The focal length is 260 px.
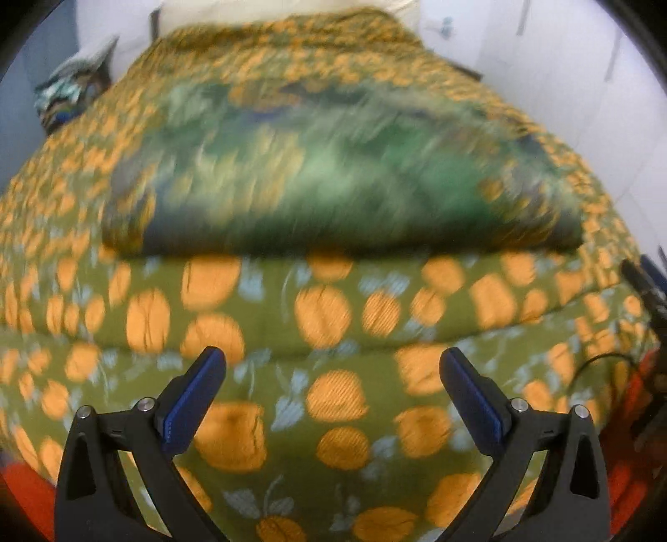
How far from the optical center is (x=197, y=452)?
117mm

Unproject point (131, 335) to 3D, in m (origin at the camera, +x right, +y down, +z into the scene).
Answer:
(-0.149, 0.041, 0.149)

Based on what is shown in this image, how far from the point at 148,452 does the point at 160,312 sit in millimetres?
143

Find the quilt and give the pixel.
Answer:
[334,334]

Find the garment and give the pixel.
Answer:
(334, 175)

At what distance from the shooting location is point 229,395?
5.64 inches

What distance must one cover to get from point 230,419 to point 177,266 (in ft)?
0.404

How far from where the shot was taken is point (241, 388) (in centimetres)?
14.7

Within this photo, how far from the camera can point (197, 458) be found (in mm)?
114

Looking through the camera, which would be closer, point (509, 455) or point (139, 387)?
point (509, 455)

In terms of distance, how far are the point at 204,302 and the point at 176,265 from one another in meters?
0.044

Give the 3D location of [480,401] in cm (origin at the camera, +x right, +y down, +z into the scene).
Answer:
(5.2, 4.2, 7.2)

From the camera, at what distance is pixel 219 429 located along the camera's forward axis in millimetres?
128

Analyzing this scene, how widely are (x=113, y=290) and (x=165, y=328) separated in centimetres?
7.1

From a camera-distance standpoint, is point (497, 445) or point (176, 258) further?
point (176, 258)

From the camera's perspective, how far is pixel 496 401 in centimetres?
6.8

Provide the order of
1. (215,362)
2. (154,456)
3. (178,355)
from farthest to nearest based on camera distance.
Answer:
(178,355)
(215,362)
(154,456)

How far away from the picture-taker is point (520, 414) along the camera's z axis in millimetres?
59

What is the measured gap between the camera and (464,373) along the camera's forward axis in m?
0.088
